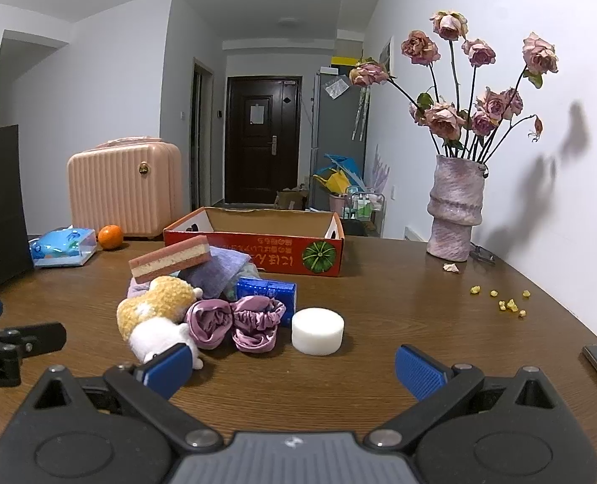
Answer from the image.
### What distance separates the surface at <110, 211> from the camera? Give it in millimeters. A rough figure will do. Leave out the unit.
681

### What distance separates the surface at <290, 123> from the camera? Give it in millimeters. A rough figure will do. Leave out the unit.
4708

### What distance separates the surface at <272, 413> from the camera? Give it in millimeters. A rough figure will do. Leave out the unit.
249

